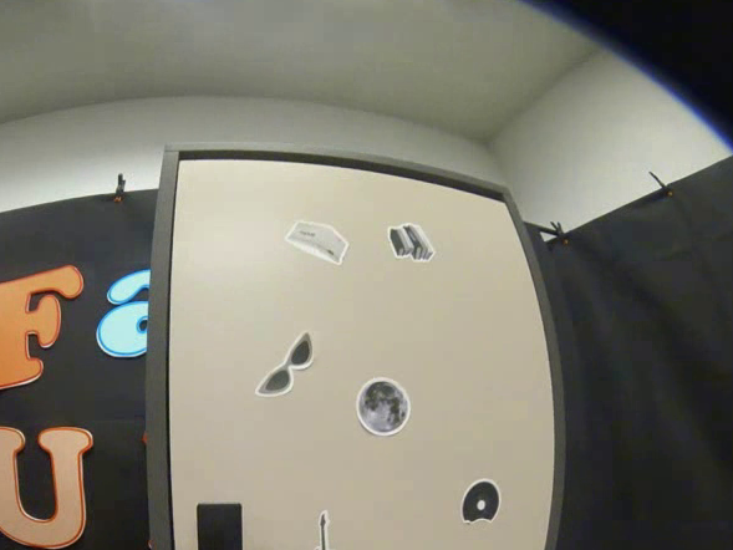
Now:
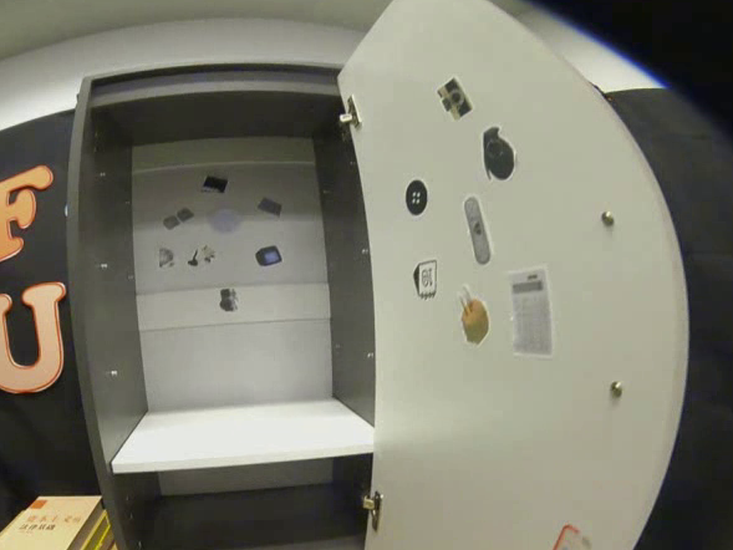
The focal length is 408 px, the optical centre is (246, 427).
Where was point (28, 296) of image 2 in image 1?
[45, 439]
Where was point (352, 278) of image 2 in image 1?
hidden
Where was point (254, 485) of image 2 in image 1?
out of view
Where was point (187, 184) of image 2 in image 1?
hidden
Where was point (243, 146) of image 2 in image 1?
hidden
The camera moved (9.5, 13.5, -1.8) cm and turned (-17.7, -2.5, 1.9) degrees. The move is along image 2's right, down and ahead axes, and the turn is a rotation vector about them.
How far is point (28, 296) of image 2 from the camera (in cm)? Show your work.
Match in image 1: (45, 439)
Lens distortion: too large to triangulate
Estimated depth ≈ 76.7 cm
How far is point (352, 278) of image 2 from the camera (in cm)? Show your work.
Match in image 1: hidden, so can't triangulate
Estimated depth ≈ 52.7 cm
